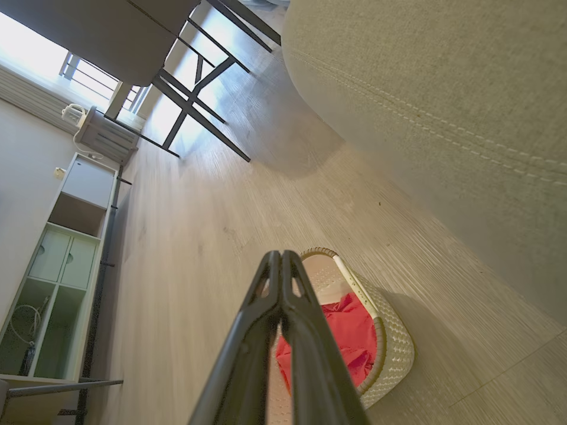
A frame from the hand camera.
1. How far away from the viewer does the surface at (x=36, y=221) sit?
2.18 m
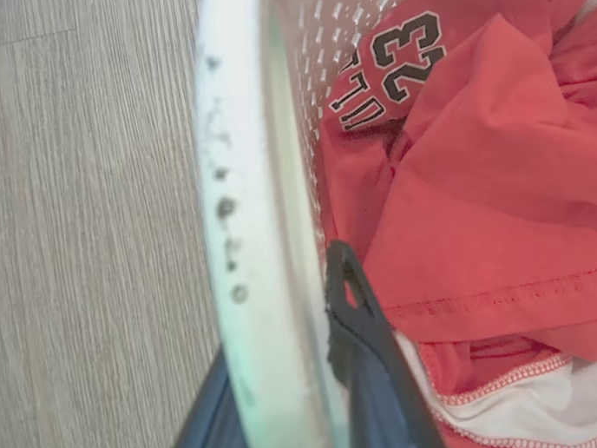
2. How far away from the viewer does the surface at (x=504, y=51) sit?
0.13 m
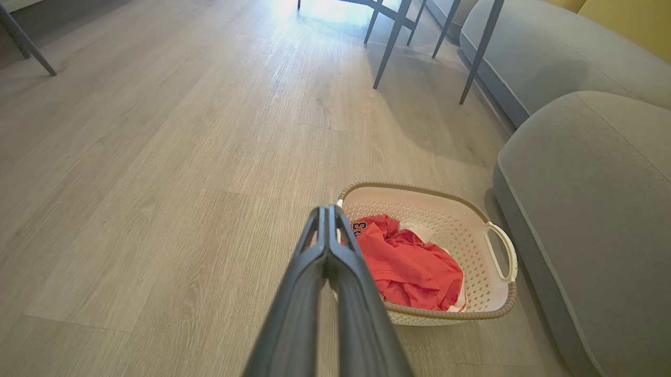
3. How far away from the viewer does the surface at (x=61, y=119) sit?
0.68 m
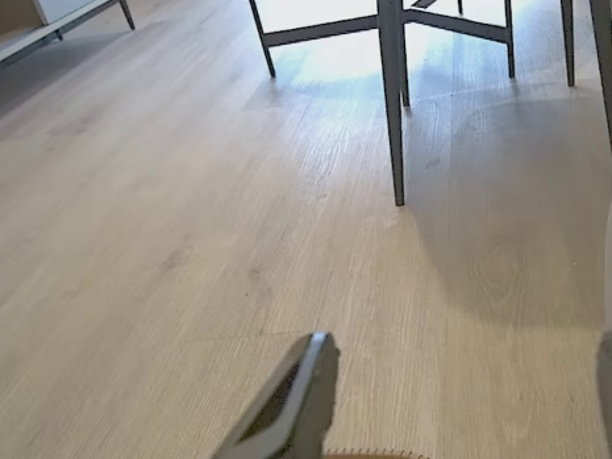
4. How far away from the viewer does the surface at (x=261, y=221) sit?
1.23 m
